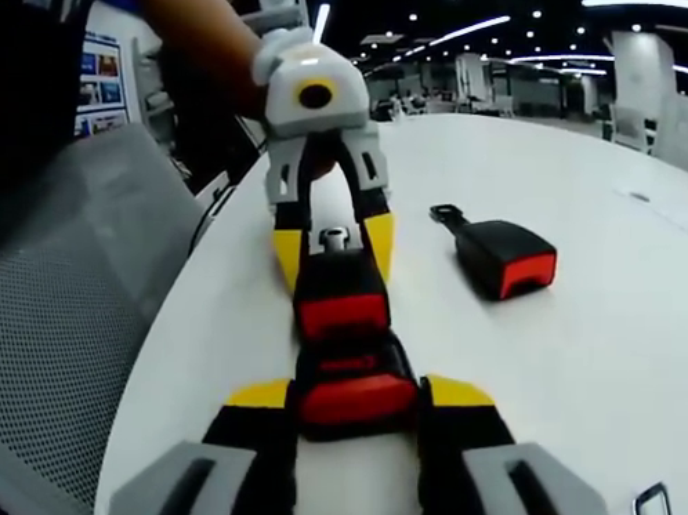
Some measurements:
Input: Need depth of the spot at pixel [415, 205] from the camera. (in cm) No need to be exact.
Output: 32 centimeters
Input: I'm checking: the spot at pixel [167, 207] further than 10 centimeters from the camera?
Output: yes
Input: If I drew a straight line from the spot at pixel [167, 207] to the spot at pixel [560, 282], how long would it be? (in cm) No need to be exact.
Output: 40 centimeters
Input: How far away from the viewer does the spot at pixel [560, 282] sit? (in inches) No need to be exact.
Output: 6 inches
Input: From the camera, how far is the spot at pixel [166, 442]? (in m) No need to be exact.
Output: 0.11 meters
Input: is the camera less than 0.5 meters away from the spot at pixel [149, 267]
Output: yes
